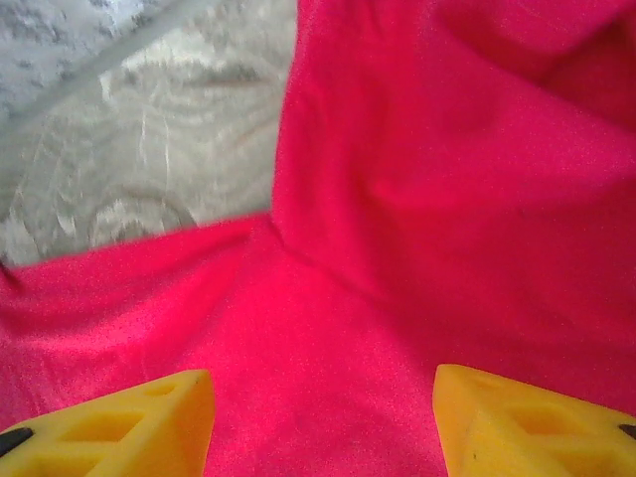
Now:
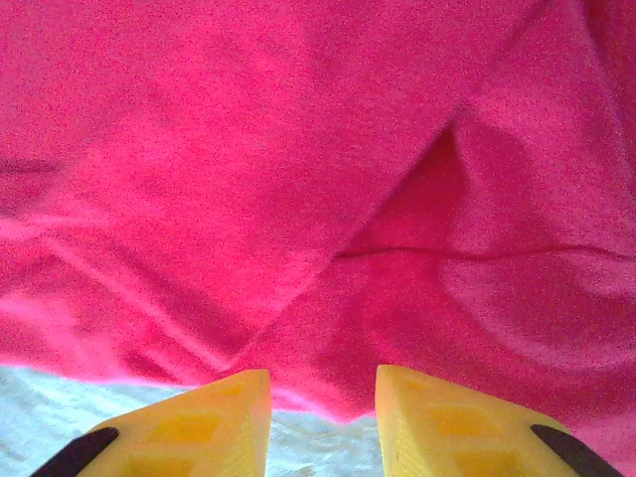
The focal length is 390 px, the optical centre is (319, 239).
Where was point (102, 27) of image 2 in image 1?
out of view
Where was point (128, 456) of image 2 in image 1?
on the gripper
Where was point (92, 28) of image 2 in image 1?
out of view
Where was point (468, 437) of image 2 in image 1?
on the gripper
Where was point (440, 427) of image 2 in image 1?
on the gripper
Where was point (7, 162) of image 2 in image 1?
out of view
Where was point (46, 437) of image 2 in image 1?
out of view
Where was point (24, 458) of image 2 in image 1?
out of view
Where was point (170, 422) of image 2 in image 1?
on the gripper
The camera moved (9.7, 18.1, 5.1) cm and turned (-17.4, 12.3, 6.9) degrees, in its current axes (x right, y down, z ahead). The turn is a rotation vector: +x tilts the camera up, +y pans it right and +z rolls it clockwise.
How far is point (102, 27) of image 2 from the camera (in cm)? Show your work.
Match in image 1: out of view, so can't triangulate
Estimated depth ≈ 14.1 cm
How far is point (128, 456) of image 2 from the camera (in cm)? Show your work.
Match in image 1: it moves with the camera, so can't triangulate
Estimated depth ≈ 5.8 cm
